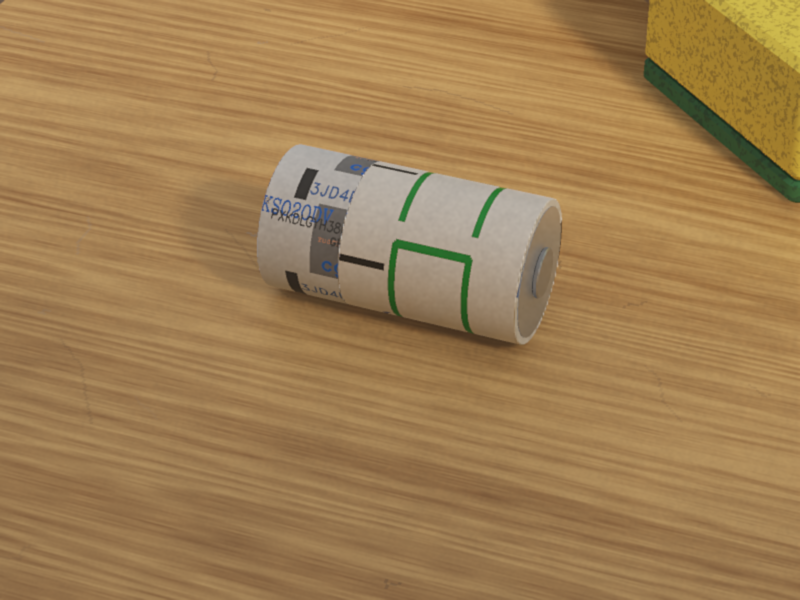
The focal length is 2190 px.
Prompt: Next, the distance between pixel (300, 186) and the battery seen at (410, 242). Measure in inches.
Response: 1.1 in

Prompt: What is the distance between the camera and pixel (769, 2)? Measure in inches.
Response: 21.3 in

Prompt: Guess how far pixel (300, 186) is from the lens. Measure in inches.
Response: 19.0 in

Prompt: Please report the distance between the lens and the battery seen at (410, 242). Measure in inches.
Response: 18.6 in

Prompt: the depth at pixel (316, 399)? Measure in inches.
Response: 18.5 in

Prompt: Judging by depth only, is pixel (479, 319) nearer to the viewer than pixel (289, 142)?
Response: yes

